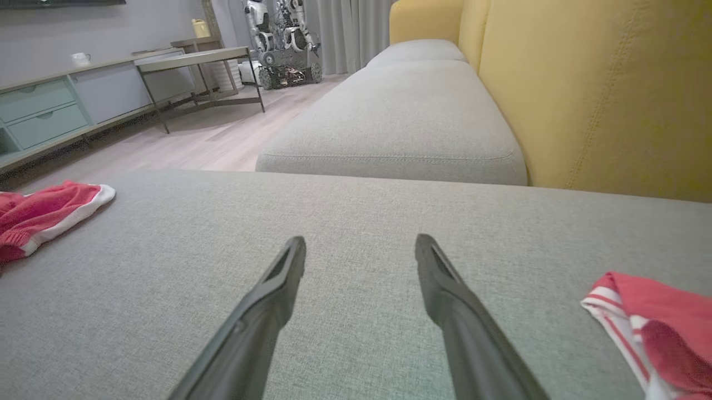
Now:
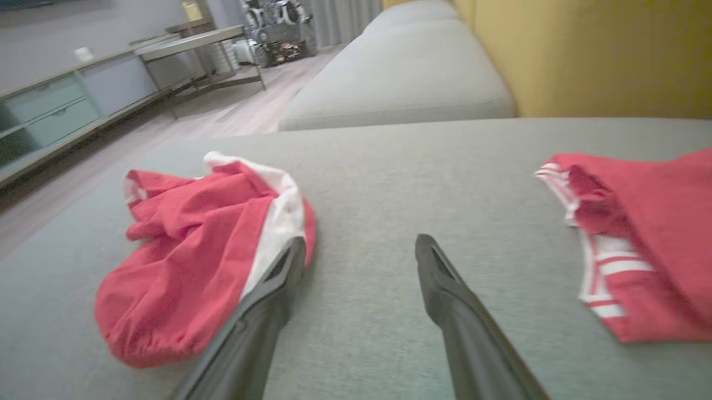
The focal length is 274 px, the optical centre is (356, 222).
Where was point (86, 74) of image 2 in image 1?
[79, 80]
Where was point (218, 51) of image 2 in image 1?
[223, 69]
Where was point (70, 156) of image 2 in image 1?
[52, 161]
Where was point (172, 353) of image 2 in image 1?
out of view
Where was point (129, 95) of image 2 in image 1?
[123, 105]
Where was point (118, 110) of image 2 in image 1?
[108, 118]
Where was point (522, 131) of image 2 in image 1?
[553, 217]
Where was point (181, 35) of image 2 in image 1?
[185, 51]
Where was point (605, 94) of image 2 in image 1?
[640, 165]
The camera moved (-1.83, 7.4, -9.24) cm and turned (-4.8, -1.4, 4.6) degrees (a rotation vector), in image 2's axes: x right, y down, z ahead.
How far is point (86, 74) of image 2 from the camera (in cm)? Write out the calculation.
Same point in image 1: (79, 80)
Lens distortion: too large to triangulate
Depth ~ 174.4 cm
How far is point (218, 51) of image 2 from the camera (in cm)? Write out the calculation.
Same point in image 1: (223, 69)
Lens distortion: small
Without the rotation = (223, 69) rotated by (4.8, 1.4, -4.6) degrees = (212, 51)
Shift in x = 212 - 218 = -6 px, too small to triangulate
Depth ~ 283.9 cm
